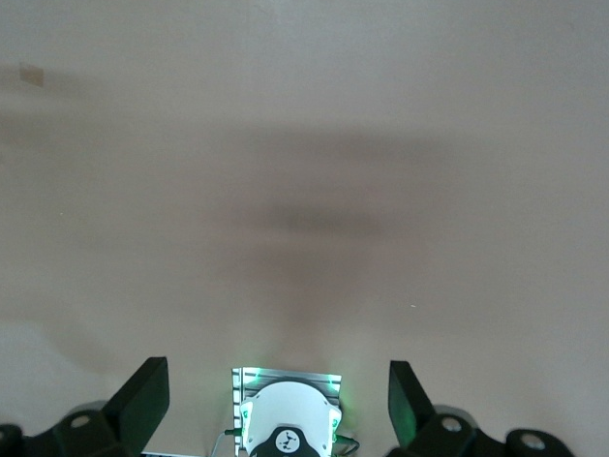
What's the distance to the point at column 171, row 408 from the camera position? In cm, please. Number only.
71.5
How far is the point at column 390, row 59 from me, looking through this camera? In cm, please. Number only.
44.7
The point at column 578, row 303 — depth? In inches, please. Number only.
22.4
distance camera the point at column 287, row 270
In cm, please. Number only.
57.5
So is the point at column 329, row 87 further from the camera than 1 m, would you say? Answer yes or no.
No.
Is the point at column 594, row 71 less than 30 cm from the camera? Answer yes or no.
No.
